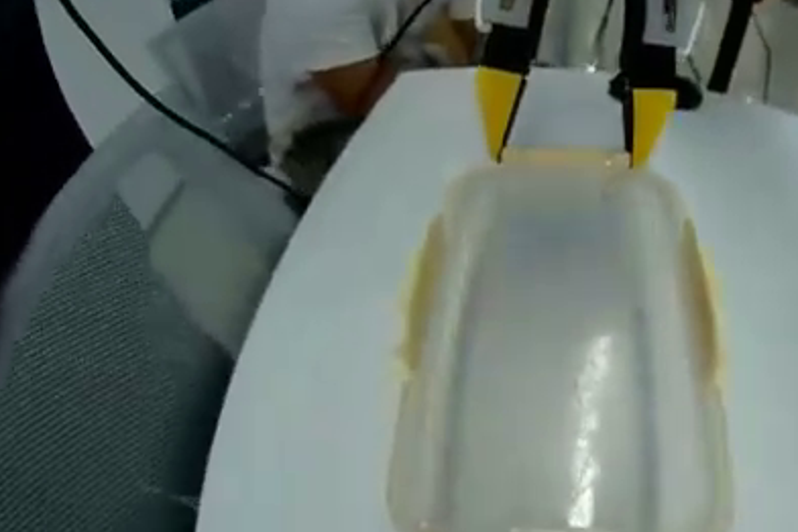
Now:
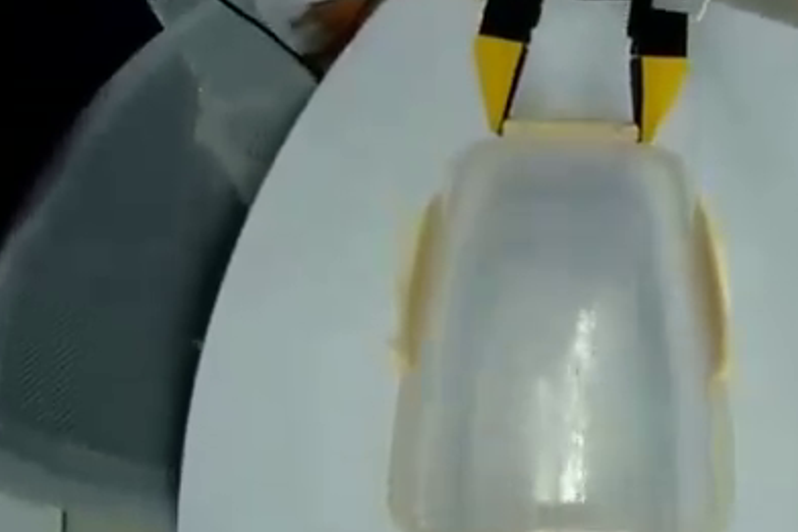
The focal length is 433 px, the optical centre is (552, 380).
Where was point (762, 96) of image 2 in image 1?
out of view
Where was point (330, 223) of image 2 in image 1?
[304, 509]
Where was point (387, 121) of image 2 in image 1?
[372, 332]
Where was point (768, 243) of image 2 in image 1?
out of view
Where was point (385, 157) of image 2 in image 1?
[368, 410]
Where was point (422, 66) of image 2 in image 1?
[423, 223]
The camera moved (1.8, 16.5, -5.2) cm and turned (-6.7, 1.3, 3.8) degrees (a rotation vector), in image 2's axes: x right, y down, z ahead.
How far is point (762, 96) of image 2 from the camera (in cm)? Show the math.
In image 1: out of view, so can't triangulate
Estimated depth ≈ 33.1 cm
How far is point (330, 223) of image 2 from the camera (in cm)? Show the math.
In image 1: (304, 509)
Lens distortion: too large to triangulate
Estimated depth ≈ 25.8 cm
